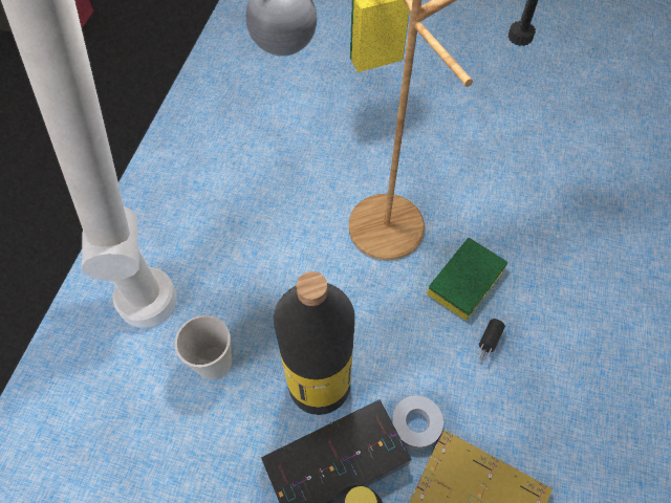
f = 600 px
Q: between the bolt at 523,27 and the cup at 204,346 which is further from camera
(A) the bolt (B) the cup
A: (B) the cup
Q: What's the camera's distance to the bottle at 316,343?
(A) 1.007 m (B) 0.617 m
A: (B) 0.617 m
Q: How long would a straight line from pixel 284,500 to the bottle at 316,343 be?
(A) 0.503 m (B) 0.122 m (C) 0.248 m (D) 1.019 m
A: (C) 0.248 m
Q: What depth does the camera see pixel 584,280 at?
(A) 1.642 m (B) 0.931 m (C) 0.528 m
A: (B) 0.931 m
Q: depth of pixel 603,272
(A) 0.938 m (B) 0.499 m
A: (A) 0.938 m
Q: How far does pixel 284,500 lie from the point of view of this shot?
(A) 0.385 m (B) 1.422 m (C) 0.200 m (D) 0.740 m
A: (D) 0.740 m
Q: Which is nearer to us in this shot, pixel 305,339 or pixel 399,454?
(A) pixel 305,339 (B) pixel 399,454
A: (A) pixel 305,339
